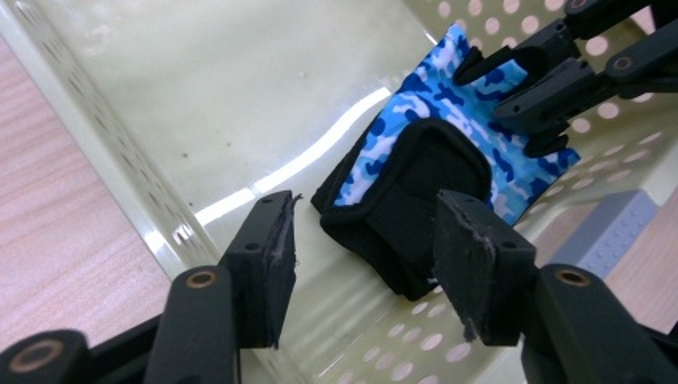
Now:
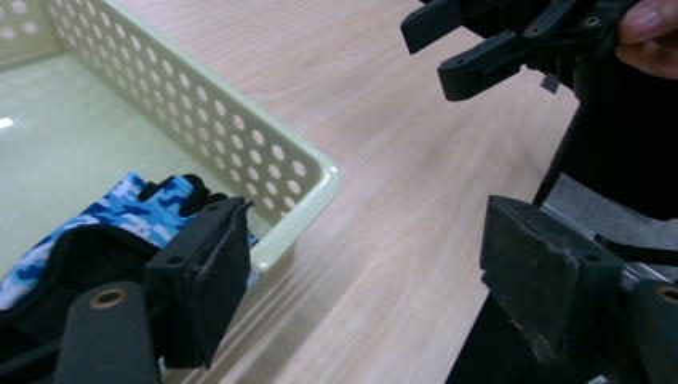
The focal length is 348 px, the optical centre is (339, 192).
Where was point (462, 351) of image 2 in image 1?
out of view
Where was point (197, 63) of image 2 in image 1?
out of view
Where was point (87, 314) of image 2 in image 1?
on the gripper
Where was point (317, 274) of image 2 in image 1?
hidden
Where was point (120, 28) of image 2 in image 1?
out of view
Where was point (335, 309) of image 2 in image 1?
hidden
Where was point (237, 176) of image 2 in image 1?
hidden
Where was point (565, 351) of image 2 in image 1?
on the gripper
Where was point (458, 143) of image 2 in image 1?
out of view
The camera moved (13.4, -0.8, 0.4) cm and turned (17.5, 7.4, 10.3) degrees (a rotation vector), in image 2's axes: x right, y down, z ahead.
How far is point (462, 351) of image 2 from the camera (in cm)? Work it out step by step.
Match in image 1: out of view, so can't triangulate
Depth ≈ 23.2 cm
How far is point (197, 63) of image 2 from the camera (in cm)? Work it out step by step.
Match in image 1: out of view, so can't triangulate
Depth ≈ 19.6 cm
